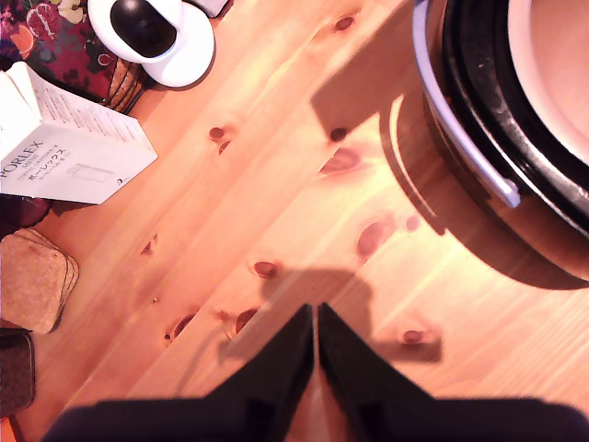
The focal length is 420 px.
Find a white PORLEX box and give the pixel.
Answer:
(64,146)

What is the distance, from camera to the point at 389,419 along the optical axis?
0.176 feet

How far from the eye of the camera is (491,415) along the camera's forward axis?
2.12 inches

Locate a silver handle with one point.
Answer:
[461, 130]

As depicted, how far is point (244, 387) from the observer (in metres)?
0.083

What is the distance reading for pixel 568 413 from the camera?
54mm

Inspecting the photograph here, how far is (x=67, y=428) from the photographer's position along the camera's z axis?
2.15 inches

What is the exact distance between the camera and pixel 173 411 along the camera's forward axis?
57 mm

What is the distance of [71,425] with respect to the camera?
5.5 centimetres

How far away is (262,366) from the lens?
9.1 centimetres
